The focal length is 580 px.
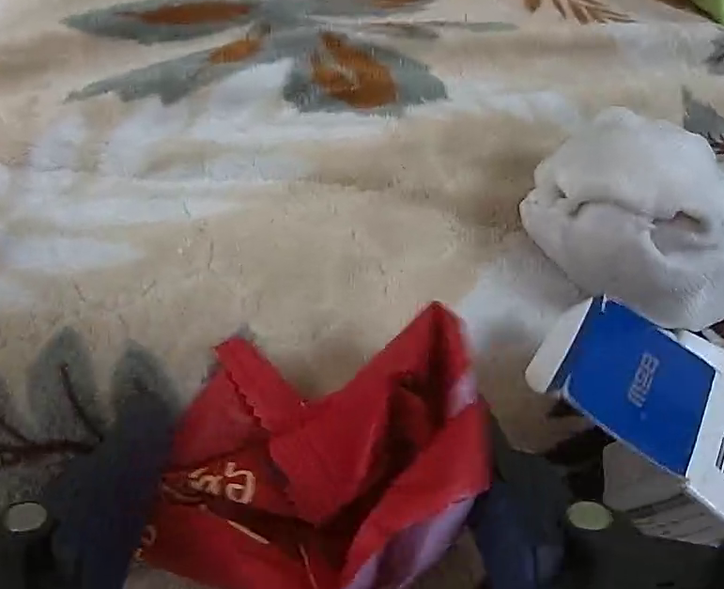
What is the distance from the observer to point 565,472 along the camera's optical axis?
0.433 feet

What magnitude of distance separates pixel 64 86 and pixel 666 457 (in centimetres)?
20.8

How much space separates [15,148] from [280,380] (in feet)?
0.375

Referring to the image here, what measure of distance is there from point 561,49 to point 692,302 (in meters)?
0.164

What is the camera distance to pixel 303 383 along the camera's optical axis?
13.1 cm

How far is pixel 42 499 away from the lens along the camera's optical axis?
3.03 inches

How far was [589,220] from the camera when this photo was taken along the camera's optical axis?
13.3 cm

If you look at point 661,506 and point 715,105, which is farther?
point 715,105

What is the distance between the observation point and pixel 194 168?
161 millimetres

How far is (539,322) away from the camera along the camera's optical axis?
154mm

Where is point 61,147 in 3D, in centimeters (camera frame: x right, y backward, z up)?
(-9.3, -15.7, 4.5)

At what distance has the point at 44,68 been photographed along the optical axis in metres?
0.176

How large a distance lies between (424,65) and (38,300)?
161 millimetres

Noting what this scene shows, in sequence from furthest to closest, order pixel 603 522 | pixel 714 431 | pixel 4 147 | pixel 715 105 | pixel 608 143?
pixel 715 105
pixel 4 147
pixel 608 143
pixel 714 431
pixel 603 522

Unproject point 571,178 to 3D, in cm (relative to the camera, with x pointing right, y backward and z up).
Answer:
(5.4, -13.9, 2.9)

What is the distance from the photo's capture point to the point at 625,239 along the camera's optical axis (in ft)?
0.410

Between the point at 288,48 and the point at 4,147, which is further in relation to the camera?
the point at 288,48
